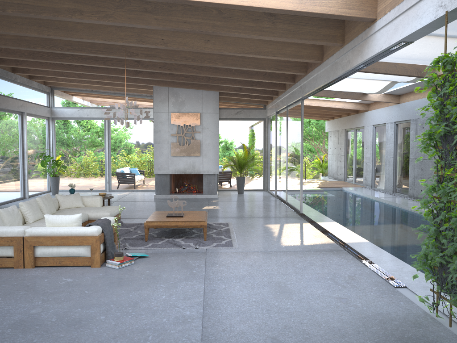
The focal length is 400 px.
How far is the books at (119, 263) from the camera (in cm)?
532.9
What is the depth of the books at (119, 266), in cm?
531.0
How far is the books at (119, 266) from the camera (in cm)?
531.7
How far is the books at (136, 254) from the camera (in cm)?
571.1
